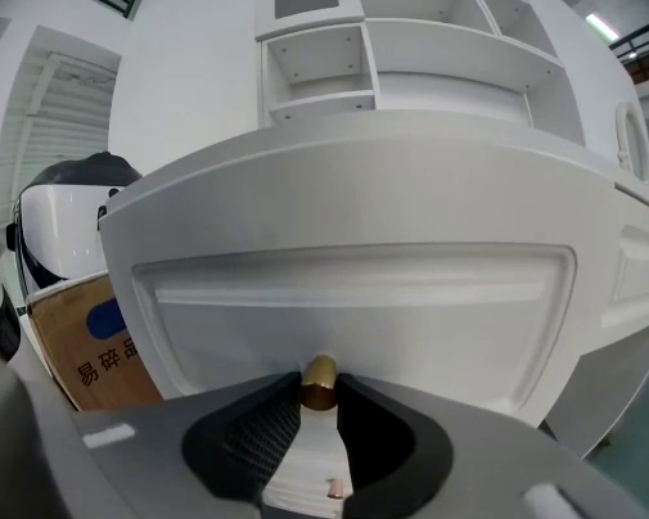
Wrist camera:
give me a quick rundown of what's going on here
a gripper with black fingers is up close to a white piece of furniture, with a brass-coloured knob between its fingertips. there are open white shelves above, and off to the left a cardboard box with chinese writing sits near a shiny white and black object.
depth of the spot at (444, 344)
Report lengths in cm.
Maybe 10 cm.
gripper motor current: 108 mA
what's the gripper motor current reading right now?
the gripper motor current reads 108 mA.
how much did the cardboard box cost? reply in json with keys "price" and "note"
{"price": null, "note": "can't tell what it cost from a photo"}
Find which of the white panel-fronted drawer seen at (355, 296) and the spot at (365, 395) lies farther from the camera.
Looks like the white panel-fronted drawer seen at (355, 296).
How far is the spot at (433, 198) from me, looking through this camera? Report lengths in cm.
Roughly 9 cm from the viewpoint.
